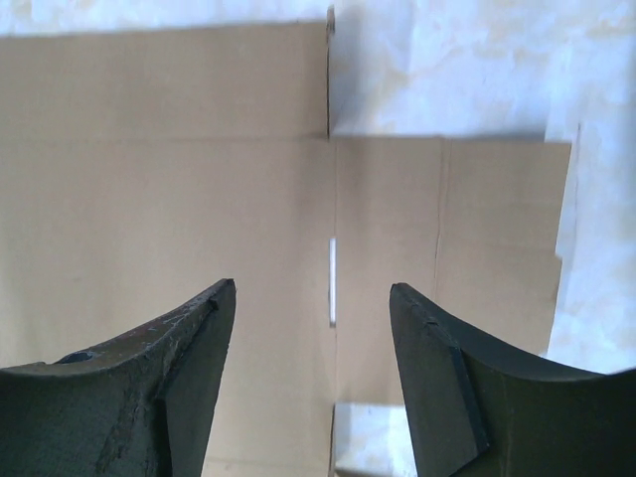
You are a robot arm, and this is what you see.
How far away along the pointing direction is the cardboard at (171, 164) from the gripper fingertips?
11.0 cm
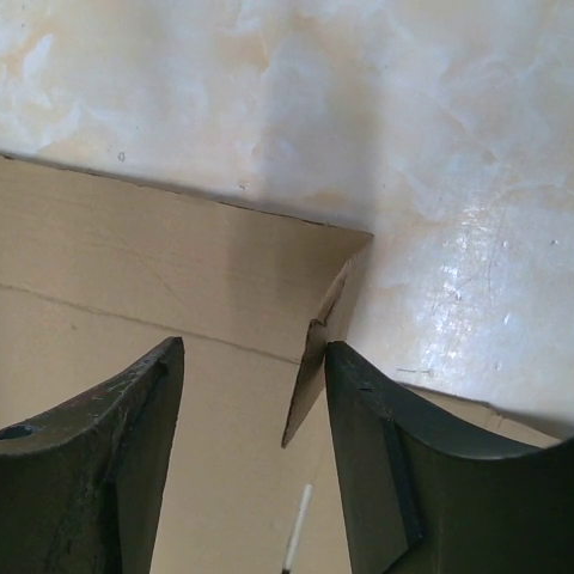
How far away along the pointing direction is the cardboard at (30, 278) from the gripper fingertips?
5.9 cm
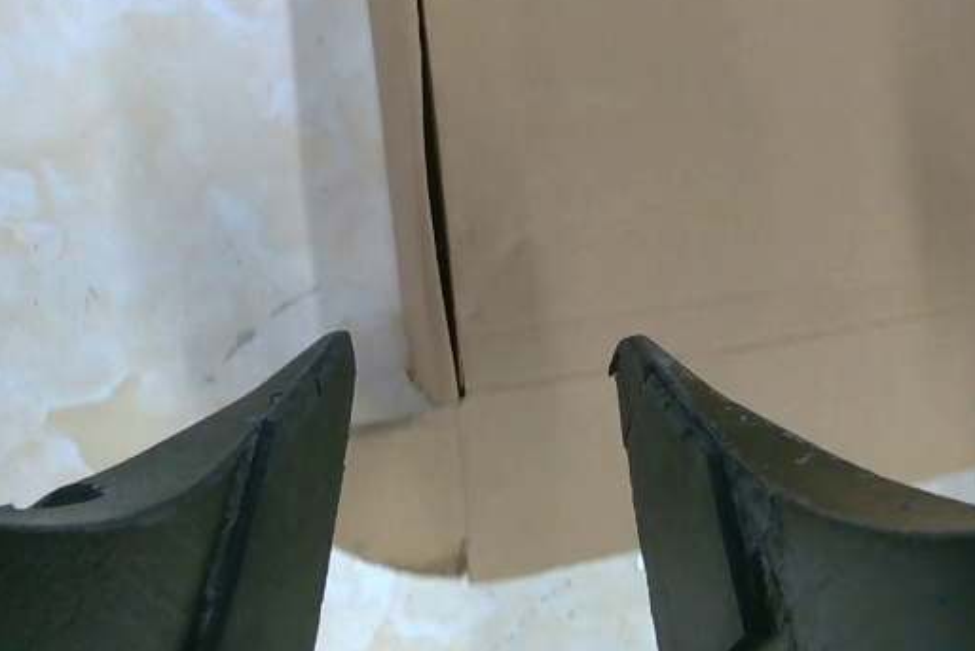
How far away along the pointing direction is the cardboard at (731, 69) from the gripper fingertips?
11.1 cm
